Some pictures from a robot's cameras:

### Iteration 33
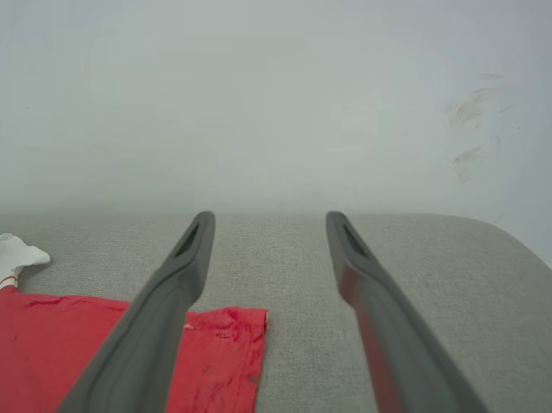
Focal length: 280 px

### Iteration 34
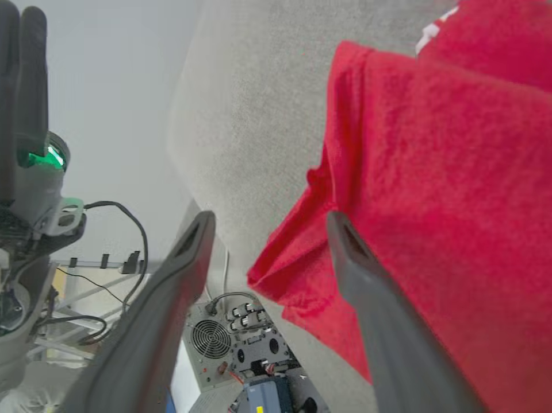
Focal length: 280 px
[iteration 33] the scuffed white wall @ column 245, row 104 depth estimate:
20.1in
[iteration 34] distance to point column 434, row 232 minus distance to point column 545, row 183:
1.0in
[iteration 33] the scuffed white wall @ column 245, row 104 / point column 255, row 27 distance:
4.9in
